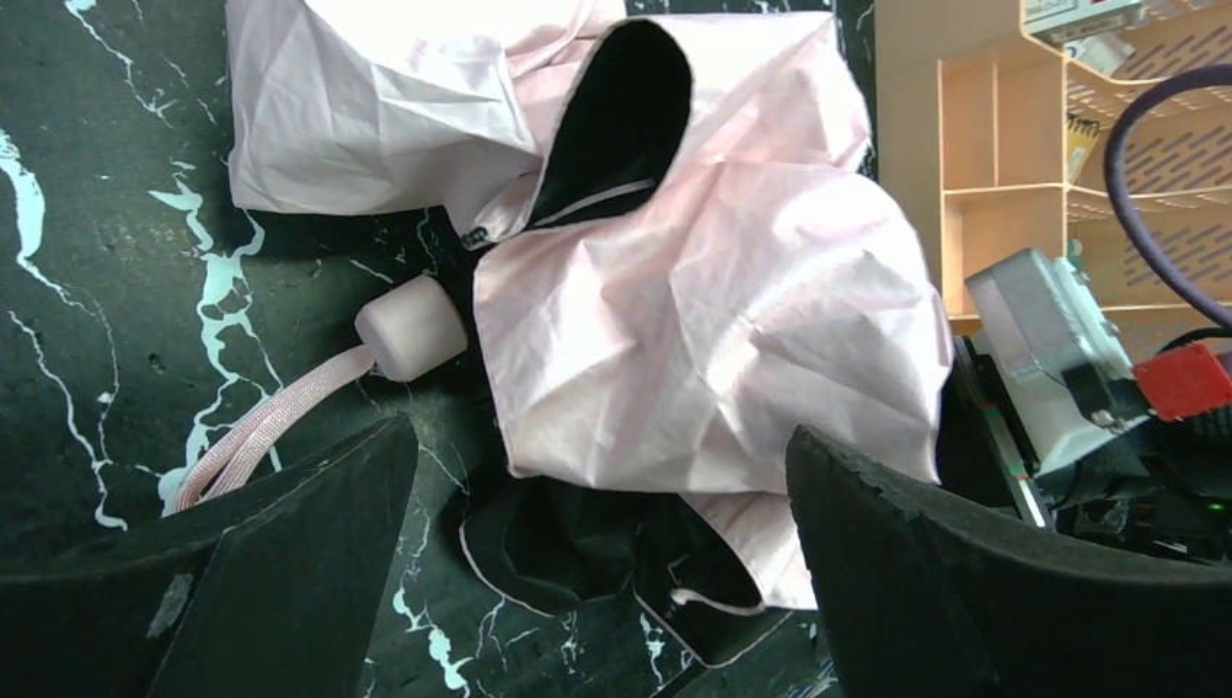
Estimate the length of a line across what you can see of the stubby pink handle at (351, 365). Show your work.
Actual span ≈ 9.4 cm
Edges: (205, 454), (452, 305)
Span in the image = √((452 - 205)² + (454 - 305)²) = 288 px
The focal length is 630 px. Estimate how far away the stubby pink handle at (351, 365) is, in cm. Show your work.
Distance from the camera = focal length × actual span / span in the image = 630 × 9.4 / 288 = 20.6 cm
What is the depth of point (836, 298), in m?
0.15
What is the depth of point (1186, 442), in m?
0.23
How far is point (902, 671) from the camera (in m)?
0.09
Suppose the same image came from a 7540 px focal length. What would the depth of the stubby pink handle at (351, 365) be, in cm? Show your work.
Distance from the camera = focal length × actual span / span in the image = 7540 × 9.4 / 288 = 246.1 cm
